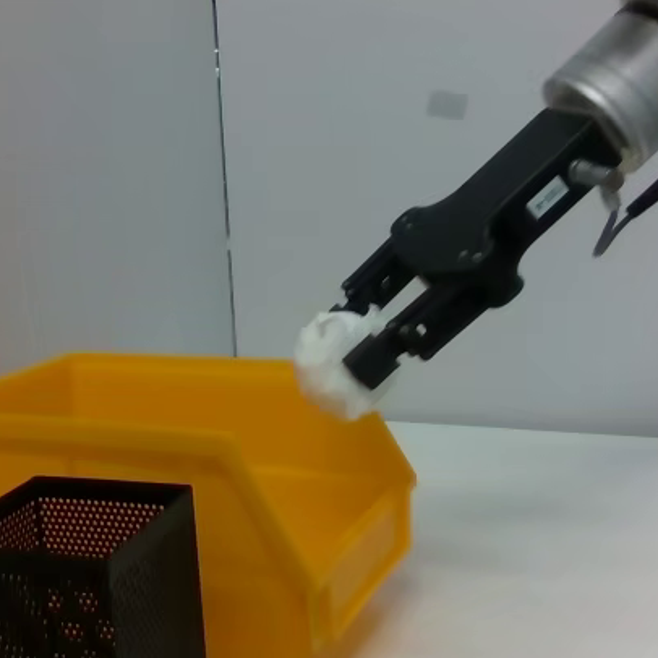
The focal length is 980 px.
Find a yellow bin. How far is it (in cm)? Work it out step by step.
Position in the image: (300, 490)
Edges: (8, 378), (372, 591)
Span in pixels = √((372 − 8)² + (591 − 378)²) = 422 px
Physical span ≈ 23.0 cm
Depth = focal length × physical span ÷ span in pixels = 980 × 23.0 ÷ 422 = 53.4 cm
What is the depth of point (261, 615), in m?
0.424
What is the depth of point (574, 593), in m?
0.516
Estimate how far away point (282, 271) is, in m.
0.878
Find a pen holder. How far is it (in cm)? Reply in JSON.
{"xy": [65, 585], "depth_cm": 32.1}
